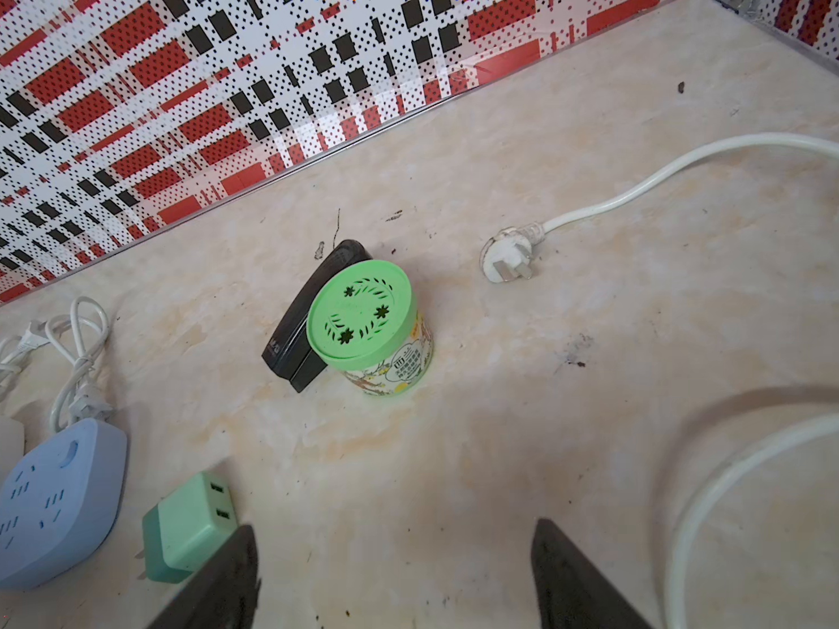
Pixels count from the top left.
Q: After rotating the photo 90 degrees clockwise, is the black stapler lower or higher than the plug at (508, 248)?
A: Higher
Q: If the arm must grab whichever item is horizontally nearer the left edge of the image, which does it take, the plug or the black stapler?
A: The black stapler
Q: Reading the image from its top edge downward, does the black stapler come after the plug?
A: Yes
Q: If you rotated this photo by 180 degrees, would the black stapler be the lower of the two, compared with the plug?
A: No
